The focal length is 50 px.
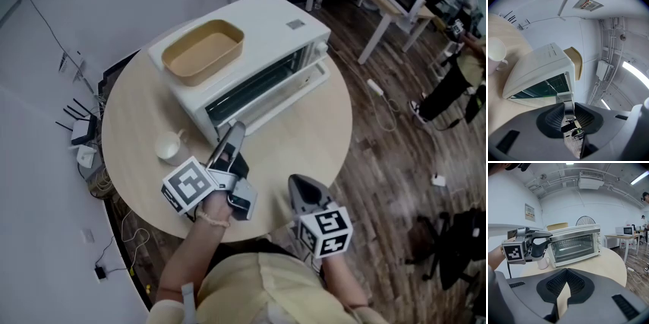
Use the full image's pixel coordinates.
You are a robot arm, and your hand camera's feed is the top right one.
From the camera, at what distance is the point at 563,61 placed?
9.6 centimetres

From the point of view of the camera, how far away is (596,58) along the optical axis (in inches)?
78.39

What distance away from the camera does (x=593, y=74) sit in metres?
2.673

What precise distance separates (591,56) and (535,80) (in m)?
2.361

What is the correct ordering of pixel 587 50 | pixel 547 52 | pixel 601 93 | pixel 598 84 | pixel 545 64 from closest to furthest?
pixel 545 64
pixel 547 52
pixel 587 50
pixel 598 84
pixel 601 93

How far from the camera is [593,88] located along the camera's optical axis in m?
3.822

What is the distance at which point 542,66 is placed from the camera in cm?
9.7

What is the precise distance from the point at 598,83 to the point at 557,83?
2.958 meters

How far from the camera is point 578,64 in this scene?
0.501 ft

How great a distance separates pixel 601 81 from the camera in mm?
2471

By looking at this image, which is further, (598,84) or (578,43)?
(598,84)

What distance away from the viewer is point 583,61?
191.3cm

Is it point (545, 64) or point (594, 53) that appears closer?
point (545, 64)

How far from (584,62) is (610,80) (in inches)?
64.58

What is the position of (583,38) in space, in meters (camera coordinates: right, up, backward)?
(0.513, 1.469, -1.271)

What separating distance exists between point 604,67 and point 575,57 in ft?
7.748

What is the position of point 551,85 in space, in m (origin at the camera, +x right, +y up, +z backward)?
(-0.170, -0.053, -0.464)
